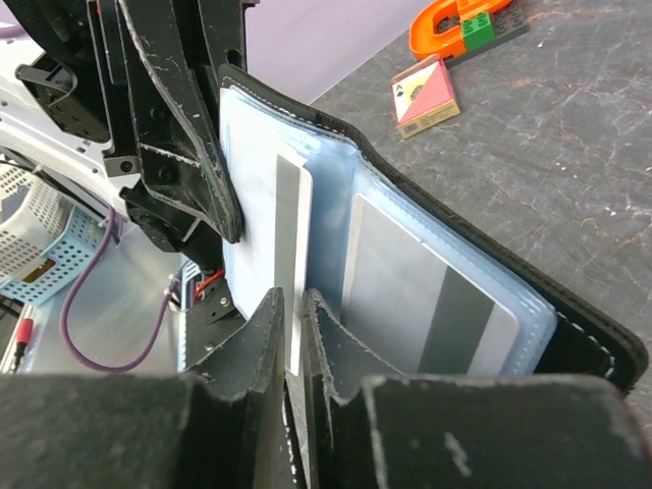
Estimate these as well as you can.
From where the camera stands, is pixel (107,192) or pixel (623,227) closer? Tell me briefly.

Comparing pixel (107,192) with pixel (623,227), the nearer to the camera is pixel (623,227).

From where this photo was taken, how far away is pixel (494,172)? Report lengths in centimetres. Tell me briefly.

Pixel (494,172) sits 40.5 cm from the camera.

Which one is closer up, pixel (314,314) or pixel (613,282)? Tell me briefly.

In the comparison between pixel (314,314) and pixel (613,282), the closer to the camera is pixel (314,314).

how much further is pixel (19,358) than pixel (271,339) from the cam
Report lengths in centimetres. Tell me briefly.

Pixel (19,358) is farther from the camera than pixel (271,339) by 62.1 cm.

